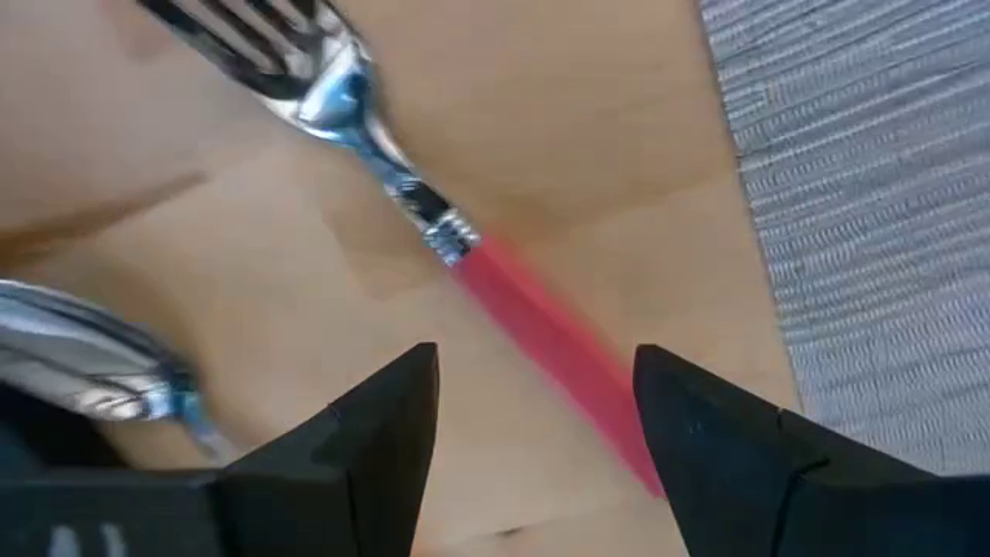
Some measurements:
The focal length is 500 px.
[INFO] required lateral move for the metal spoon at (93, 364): left
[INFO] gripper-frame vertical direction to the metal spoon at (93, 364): down
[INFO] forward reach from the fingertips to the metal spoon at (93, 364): 1.6 inches
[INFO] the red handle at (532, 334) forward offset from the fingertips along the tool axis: 1.5 inches
